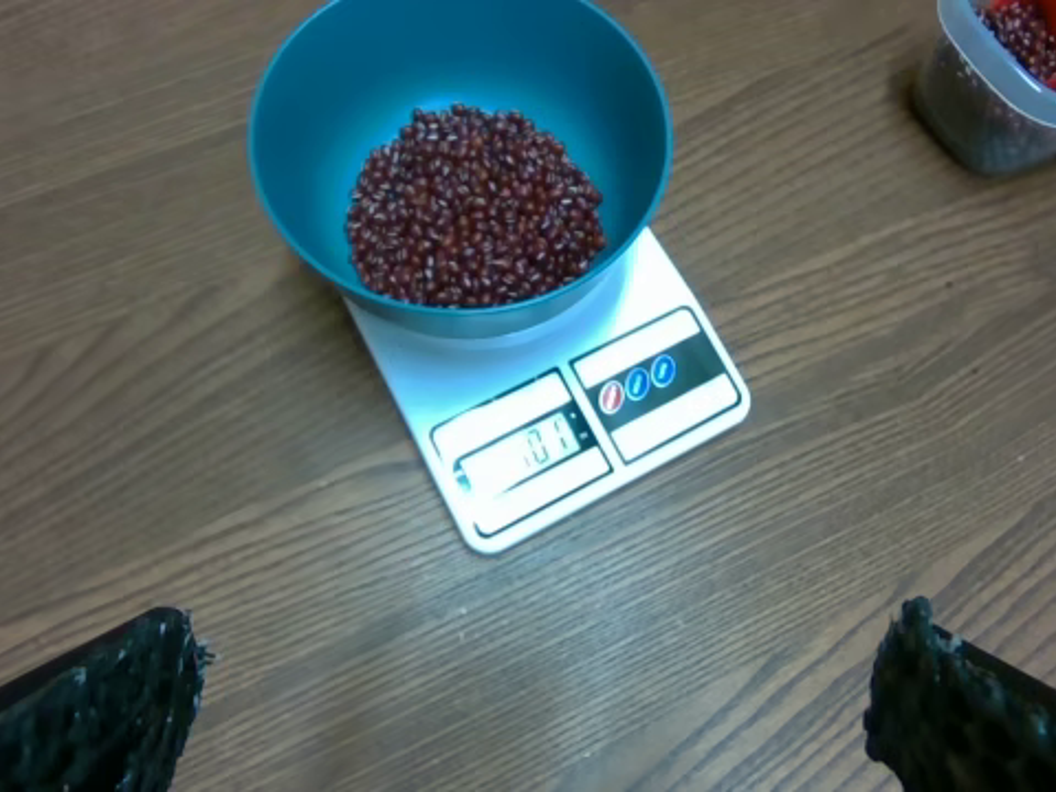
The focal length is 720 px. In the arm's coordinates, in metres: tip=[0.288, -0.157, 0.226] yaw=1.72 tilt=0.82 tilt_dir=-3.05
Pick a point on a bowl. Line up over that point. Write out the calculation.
Bowl: pixel (282, 177)
Spot straight below the gripper: (511, 665)
Error right in the picture: about -0.099 m
Error up in the picture: about 0.183 m
Picture right, in the arm's axes = (cos(yaw), sin(yaw)) = (cos(1.72), sin(1.72)) = (-0.149, 0.989)
Picture up, in the arm's axes = (-sin(yaw), cos(yaw)) = (-0.989, -0.149)
Move = error right * picture right + error up * picture up = -0.099 * (-0.149, 0.989) + 0.183 * (-0.989, -0.149) = (-0.166, -0.125) m
New position = tip + move = (0.288, -0.157) + (-0.166, -0.125) = (0.122, -0.282) m
Distance to move = sqrt((-0.166)^2 + (-0.125)^2) = 0.208 m
Already lined up (within 0.02 m)? 0.208 >= 0.02, so no
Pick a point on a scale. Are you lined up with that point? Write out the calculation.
Scale: pixel (590, 419)
Spot straight below the gripper: (511, 665)
Error right in the picture: about 0.033 m
Error up in the picture: about 0.108 m
Picture right, in the arm's axes = (cos(yaw), sin(yaw)) = (cos(1.72), sin(1.72)) = (-0.149, 0.989)
Picture up, in the arm's axes = (-sin(yaw), cos(yaw)) = (-0.989, -0.149)
Move = error right * picture right + error up * picture up = 0.033 * (-0.149, 0.989) + 0.108 * (-0.989, -0.149) = (-0.112, 0.017) m
New position = tip + move = (0.288, -0.157) + (-0.112, 0.017) = (0.176, -0.140) m
Distance to move = sqrt((-0.112)^2 + 0.017^2) = 0.113 m
Lined up (within 0.02 m)? 0.113 >= 0.02, so no
